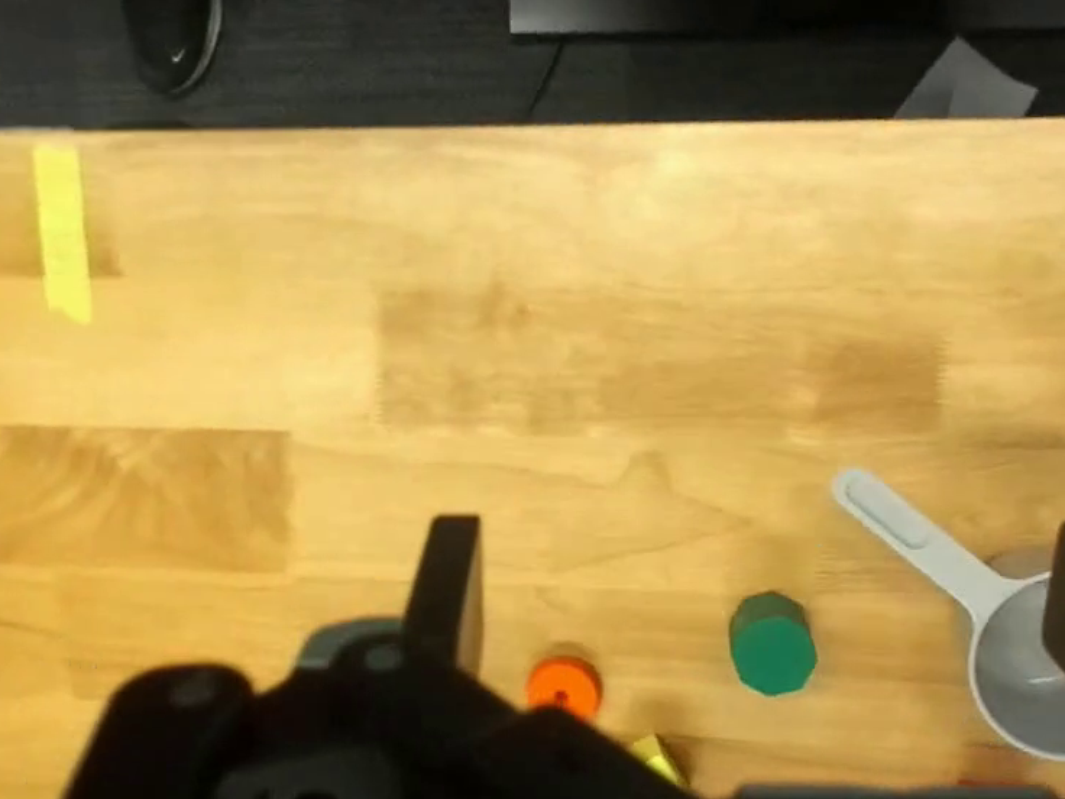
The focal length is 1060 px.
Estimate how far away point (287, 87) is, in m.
1.246
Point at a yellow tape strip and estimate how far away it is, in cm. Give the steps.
Pixel: (64, 235)
Edges: (55, 145), (69, 317)
Size in the image = √((69 − 55)² + (317 − 145)²) = 173 px
Real size ≈ 8.5 cm
Depth = focal length × real size ÷ size in the image = 1060 × 8.5 ÷ 173 = 52.1 cm
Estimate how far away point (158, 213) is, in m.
0.524
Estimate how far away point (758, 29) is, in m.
1.143
